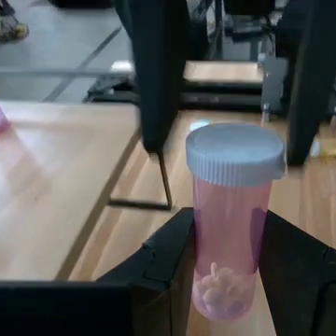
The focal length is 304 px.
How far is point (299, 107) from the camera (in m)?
0.091
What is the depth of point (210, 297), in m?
0.101
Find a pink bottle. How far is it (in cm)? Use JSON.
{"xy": [228, 210], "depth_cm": 8.5}
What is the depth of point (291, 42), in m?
0.427
